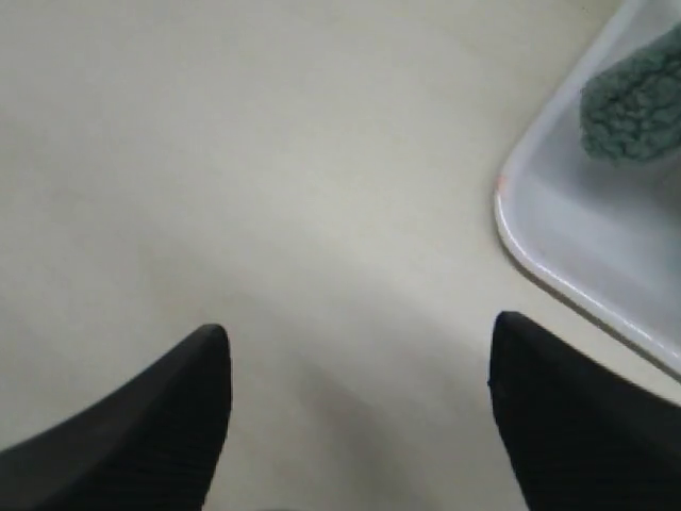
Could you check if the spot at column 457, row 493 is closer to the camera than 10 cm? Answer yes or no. No.
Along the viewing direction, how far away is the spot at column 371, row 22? 23.5 cm.
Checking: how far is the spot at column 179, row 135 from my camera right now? 24.1 cm.
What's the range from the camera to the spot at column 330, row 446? 19.9 cm.
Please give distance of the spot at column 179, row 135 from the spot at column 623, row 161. 18.1 cm.
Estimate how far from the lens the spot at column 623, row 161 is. 17.3 cm.
